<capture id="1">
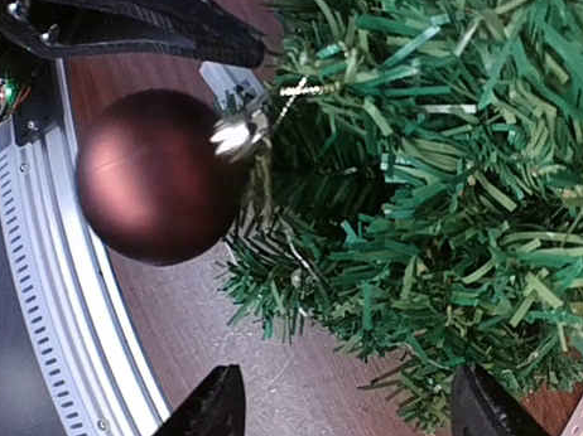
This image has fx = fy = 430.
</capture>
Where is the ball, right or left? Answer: left
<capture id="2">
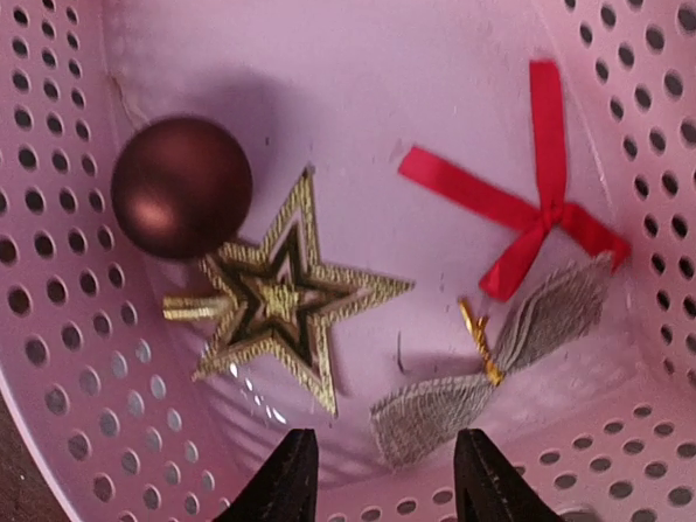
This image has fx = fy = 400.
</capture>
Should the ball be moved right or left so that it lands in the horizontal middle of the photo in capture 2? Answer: right
